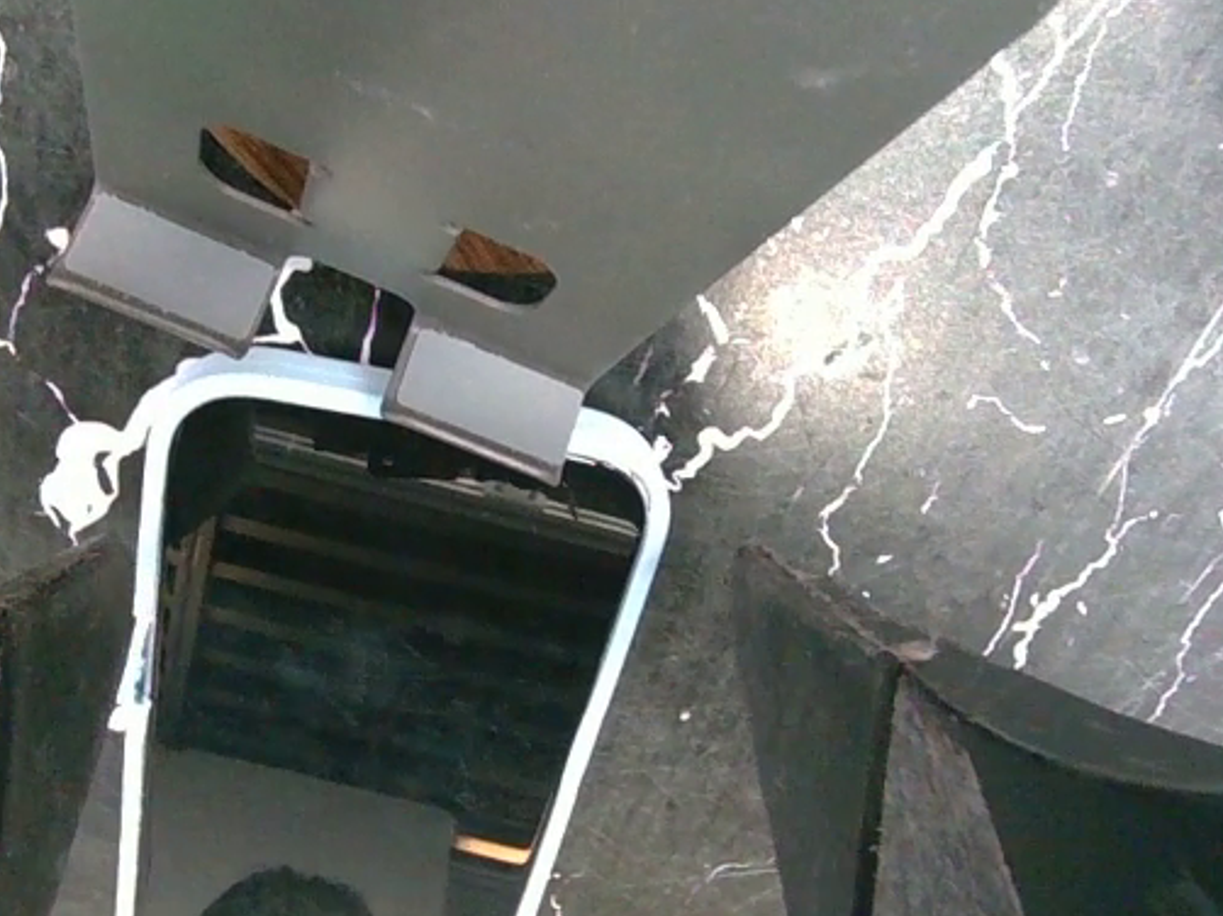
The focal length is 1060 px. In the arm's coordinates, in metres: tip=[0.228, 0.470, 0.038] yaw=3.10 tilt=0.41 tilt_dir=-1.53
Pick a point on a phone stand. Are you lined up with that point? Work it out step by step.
Phone stand: at (544, 64)
Going straight down, the gripper lands at: (429, 536)
Error right in the picture ≈ 0.014 m
Error up in the picture ≈ 0.072 m
Picture right, in the arm's axes = (cos(yaw), sin(yaw)) = (cos(3.10), sin(3.10)) = (-0.999, 0.042)
Picture up, in the arm's axes = (-sin(yaw), cos(yaw)) = (-0.042, -0.999)
Move = error right · picture right + error up · picture up = 0.014 · (-0.999, 0.042) + 0.072 · (-0.042, -0.999) = (-0.017, -0.071) m
New position = tip + move = (0.228, 0.470) + (-0.017, -0.071) = (0.211, 0.399) m
Length of the move = √((-0.017)² + (-0.071)²) = 0.073 m
Lined up (within 0.02 m)? 0.073 ≥ 0.02, so no
